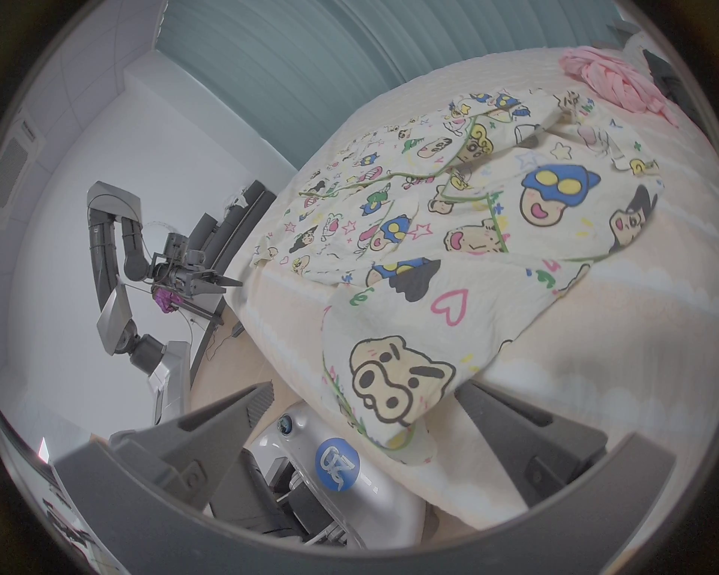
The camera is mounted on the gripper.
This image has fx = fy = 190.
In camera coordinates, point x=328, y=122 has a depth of 1418 mm.
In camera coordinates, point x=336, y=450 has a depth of 291 mm.
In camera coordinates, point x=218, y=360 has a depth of 1445 mm.
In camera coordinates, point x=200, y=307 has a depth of 1797 mm.
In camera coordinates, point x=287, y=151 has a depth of 1912 mm.
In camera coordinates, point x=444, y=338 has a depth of 96 mm.
